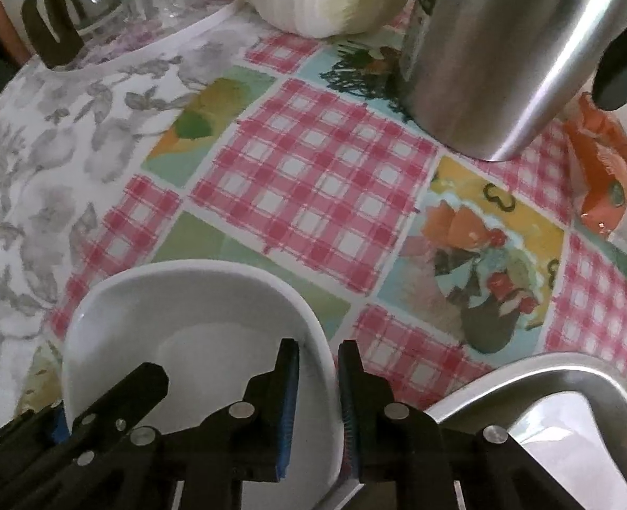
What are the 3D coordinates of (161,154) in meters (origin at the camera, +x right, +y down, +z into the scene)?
(-0.104, -0.069, 0.197)

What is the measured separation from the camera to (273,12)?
196mm

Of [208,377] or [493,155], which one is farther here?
[493,155]

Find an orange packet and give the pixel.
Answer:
(598,155)

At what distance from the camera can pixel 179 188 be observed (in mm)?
189

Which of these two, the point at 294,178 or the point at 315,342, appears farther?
the point at 294,178

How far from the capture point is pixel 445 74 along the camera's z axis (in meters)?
0.167

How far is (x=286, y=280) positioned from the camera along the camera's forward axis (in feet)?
0.575

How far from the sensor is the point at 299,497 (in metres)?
0.097

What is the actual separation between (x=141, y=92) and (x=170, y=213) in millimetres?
127

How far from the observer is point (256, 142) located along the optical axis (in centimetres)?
19.9

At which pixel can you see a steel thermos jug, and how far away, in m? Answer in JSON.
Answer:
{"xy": [519, 23], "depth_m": 0.110}

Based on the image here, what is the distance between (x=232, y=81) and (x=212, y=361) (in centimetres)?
19.9

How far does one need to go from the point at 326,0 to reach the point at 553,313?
26.3 cm

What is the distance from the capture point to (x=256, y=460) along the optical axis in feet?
0.211

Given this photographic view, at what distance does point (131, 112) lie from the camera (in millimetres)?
210

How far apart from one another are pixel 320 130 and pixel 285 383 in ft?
0.546

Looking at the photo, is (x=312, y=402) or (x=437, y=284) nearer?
(x=312, y=402)

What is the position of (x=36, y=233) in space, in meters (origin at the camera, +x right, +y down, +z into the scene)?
(-0.209, -0.018, 0.178)

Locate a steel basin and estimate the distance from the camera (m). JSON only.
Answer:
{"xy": [545, 366], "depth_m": 0.105}
